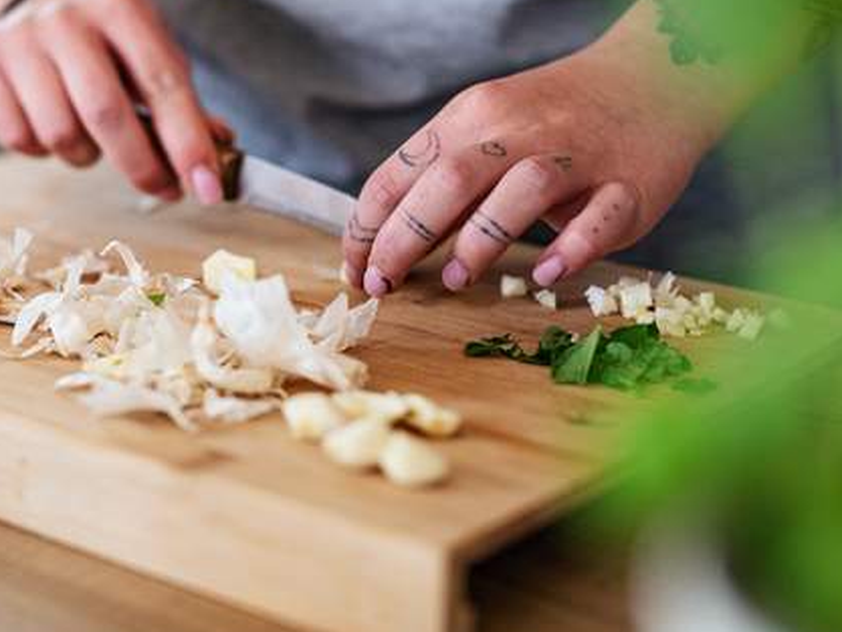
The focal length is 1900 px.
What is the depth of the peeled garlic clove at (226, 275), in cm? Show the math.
Endpoints: (200, 272), (258, 272)
Actual size ≈ 3.2 cm
Size in the image = 258 - 200 = 58 px
Distance from the camera = focal length × actual size / size in the image = 1900 × 3.2 / 58 = 104.8 cm
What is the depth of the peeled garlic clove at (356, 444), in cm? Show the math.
Endpoints: (320, 444), (385, 444)
Actual size ≈ 2.7 cm
Size in the image = 385 - 320 = 65 px
Distance from the camera = focal length × actual size / size in the image = 1900 × 2.7 / 65 = 78.9 cm
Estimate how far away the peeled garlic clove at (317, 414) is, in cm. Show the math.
Endpoints: (281, 416), (345, 416)
Actual size ≈ 2.7 cm
Size in the image = 345 - 281 = 64 px
Distance from the camera = focal length × actual size / size in the image = 1900 × 2.7 / 64 = 80.2 cm
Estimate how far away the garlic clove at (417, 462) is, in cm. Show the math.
Endpoints: (377, 462), (448, 462)
Actual size ≈ 2.9 cm
Size in the image = 448 - 377 = 71 px
Distance from the camera = focal length × actual size / size in the image = 1900 × 2.9 / 71 = 77.6 cm
